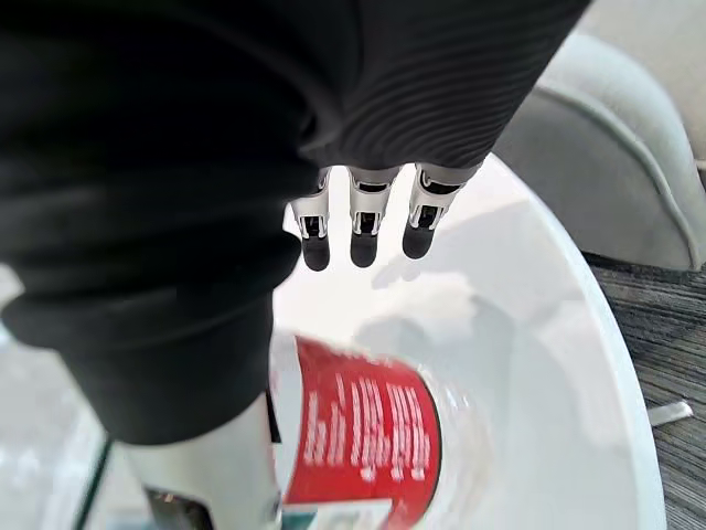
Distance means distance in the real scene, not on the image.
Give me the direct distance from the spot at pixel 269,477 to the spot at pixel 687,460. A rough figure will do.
65cm
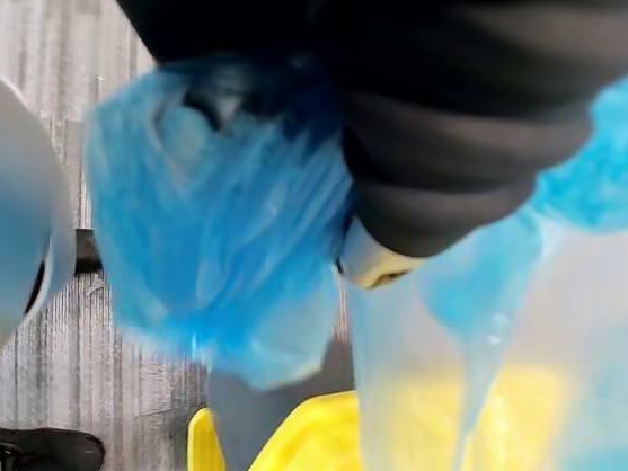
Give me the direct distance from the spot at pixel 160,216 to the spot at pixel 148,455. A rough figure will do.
64cm
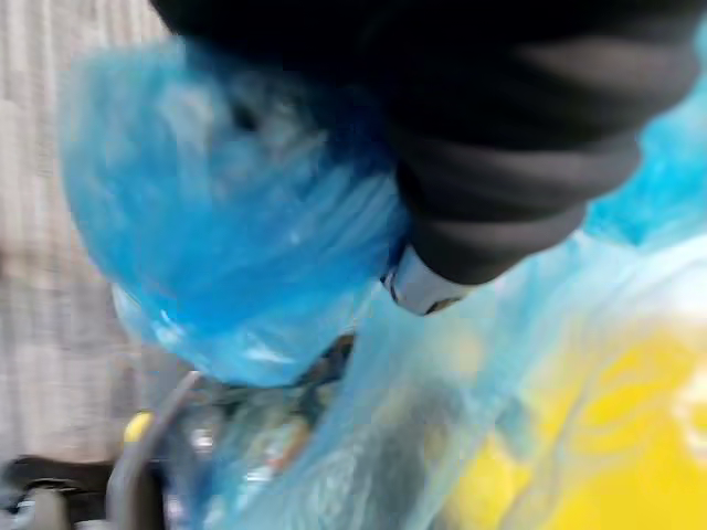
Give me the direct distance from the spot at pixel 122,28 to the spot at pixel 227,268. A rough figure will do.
67cm
